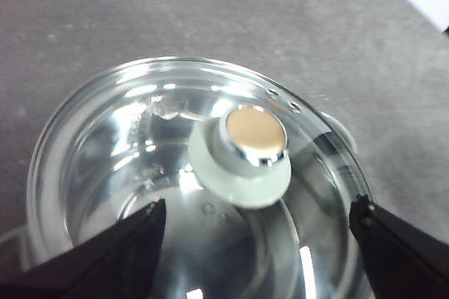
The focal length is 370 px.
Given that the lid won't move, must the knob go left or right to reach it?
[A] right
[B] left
B
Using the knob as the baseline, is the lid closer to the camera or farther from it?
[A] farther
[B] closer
A
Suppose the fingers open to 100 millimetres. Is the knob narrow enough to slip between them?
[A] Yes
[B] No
A
